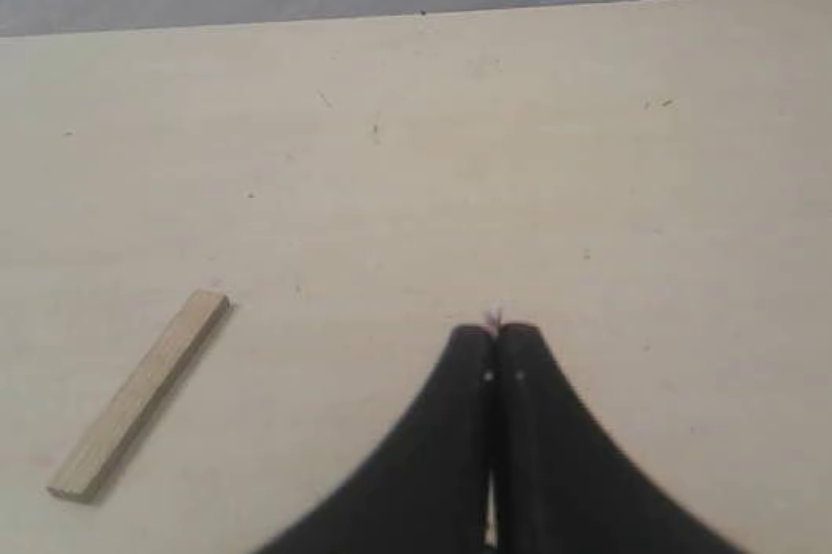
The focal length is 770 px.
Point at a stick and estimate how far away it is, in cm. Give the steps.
Pixel: (140, 393)
Opposite edges: (67, 499), (215, 291)
Span in the image = √((215 - 67)² + (499 - 291)²) = 255 px
Actual span ≈ 11.3 cm
Depth = focal length · actual span / span in the image = 770 · 11.3 / 255 = 34.1 cm
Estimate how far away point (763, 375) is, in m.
0.338
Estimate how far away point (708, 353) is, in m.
0.349
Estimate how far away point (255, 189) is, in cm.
47.3
